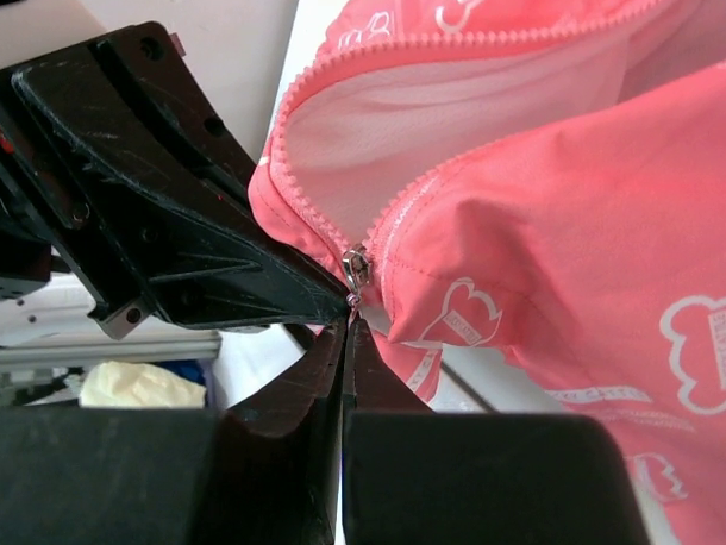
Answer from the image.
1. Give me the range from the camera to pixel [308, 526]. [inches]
3 inches.
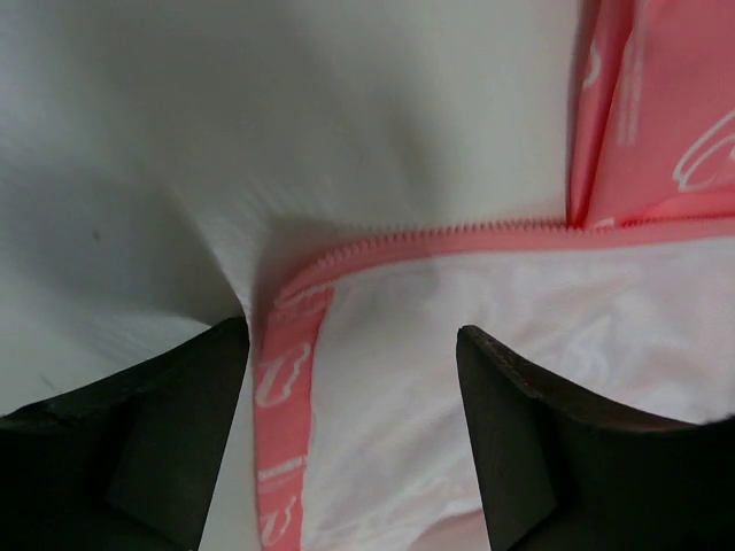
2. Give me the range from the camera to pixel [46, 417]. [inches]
3 inches.
